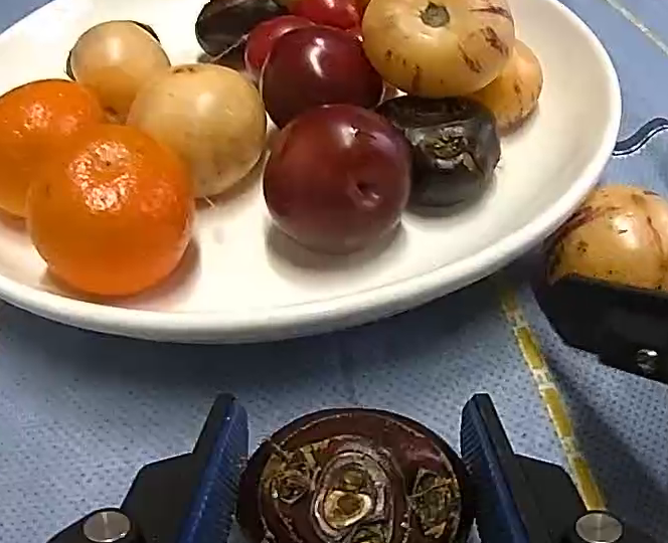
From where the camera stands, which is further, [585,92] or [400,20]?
[585,92]

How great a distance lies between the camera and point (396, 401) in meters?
0.154

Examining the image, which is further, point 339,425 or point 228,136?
point 228,136

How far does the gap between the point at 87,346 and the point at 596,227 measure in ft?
0.474

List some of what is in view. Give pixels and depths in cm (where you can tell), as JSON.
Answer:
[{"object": "dark purple fruit", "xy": [352, 509], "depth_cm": 9.8}, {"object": "white plate", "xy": [22, 261]}, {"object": "melon", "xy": [621, 239], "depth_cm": 14.6}]

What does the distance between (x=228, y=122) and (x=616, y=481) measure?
0.146 m

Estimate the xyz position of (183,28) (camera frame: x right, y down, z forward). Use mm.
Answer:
(-74, -117, 278)

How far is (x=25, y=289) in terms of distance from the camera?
0.131 meters

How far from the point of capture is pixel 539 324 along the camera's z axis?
0.168m

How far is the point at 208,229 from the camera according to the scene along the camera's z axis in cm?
18.6

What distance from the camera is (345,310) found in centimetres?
12.8

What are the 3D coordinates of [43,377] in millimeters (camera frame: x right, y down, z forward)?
(-83, 31, 161)

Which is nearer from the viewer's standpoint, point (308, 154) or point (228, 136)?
point (308, 154)

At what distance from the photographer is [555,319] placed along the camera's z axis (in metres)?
0.150

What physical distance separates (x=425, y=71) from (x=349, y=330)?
0.078 metres

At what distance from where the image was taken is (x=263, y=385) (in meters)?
0.159

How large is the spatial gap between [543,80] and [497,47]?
2.41 inches

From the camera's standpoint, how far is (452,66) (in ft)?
0.562
